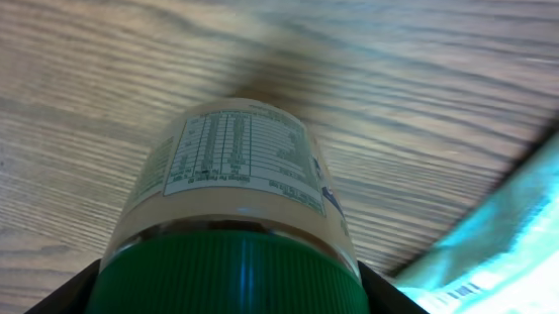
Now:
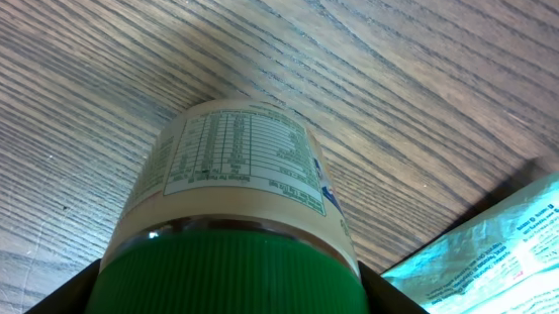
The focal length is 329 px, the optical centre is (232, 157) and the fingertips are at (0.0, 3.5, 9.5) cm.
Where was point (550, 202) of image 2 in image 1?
out of view
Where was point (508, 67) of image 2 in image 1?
[508, 13]
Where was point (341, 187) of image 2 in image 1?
[365, 172]
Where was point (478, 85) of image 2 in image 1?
[477, 42]
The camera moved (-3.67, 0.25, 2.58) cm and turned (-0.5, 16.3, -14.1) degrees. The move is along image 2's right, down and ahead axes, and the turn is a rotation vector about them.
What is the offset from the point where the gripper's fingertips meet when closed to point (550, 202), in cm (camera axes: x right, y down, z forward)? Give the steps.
Same point in image 1: out of view, so can't triangulate
Estimated depth ~ 14.0 cm
Right of the camera ~ 13.7 cm
Down from the camera ~ 1.9 cm
From the fingertips = (right, down, depth) - fingertips = (13.7, 1.9, 14.0) - (0.0, 3.5, 9.5) = (13.7, -1.6, 4.5) cm
Would closing now pinch that exact spot? no
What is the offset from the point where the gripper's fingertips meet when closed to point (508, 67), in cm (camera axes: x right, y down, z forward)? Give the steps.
Same point in image 1: (508, 13)
Lens distortion: small
Corrected for the turn = (508, 13) rotated by (0.5, -16.3, 14.1) degrees = (398, 84)
Disparity in x = 398 - 508 = -110 px
Pixels from centre = 398 - 232 = 166 px
Depth = (focal length * move right - pixels from centre * move ahead) / disparity = (329 * (-3.67) - 166 * 2.58) / (-110) = (-1207.43 - 428.28) / (-110) = -1635.71 / (-110) = 14.9 cm
Right of the camera ~ 12.7 cm
Down from the camera ~ -4.1 cm
From the fingertips = (right, down, depth) - fingertips = (12.7, -4.1, 14.9) - (0.0, 3.5, 9.5) = (12.7, -7.6, 5.4) cm
Would closing now pinch that exact spot? no
